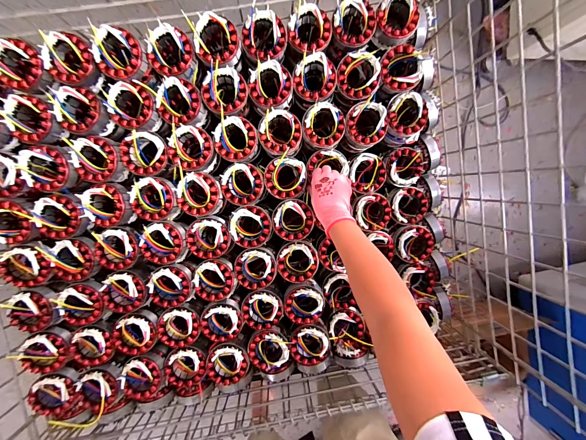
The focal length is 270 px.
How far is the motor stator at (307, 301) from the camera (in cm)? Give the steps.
Opposite edges: (304, 281), (304, 324)
Physical size ~ 9.4 cm
Apparent size = 324 - 281 = 43 px
Distance from the camera = focal length * physical size / apparent size = 270 * 9.4 / 43 = 59.0 cm
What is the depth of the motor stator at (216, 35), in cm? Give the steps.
Opposite edges: (183, 13), (238, 63)
Physical size ~ 14.7 cm
Apparent size = sqrt((238 - 183)**2 + (63 - 13)**2) = 74 px
Distance from the camera = focal length * physical size / apparent size = 270 * 14.7 / 74 = 53.6 cm
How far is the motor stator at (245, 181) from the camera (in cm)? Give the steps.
Opposite edges: (220, 185), (264, 185)
Physical size ~ 9.2 cm
Apparent size = 264 - 220 = 44 px
Distance from the camera = focal length * physical size / apparent size = 270 * 9.2 / 44 = 56.5 cm
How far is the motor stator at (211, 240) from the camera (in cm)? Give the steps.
Opposite edges: (186, 238), (231, 238)
Physical size ~ 9.5 cm
Apparent size = 231 - 186 = 45 px
Distance from the camera = focal length * physical size / apparent size = 270 * 9.5 / 45 = 57.0 cm
